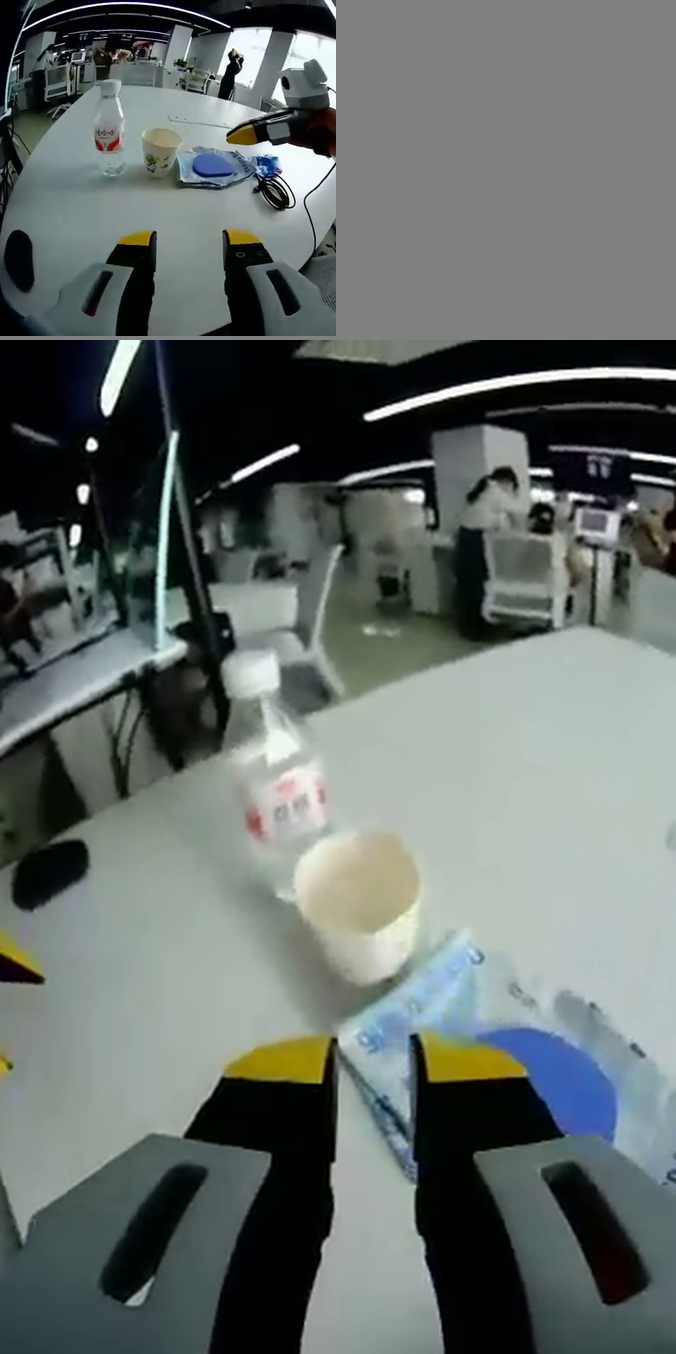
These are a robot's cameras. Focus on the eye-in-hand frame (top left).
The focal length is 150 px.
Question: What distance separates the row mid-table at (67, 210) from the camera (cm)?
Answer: 20.1 cm

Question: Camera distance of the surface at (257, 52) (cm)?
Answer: 221.0 cm

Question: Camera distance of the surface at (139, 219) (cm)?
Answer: 22.1 cm

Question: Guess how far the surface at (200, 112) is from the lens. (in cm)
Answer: 66.4 cm

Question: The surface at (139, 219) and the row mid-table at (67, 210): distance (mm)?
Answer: 131 mm

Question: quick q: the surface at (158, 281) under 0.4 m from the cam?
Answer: yes

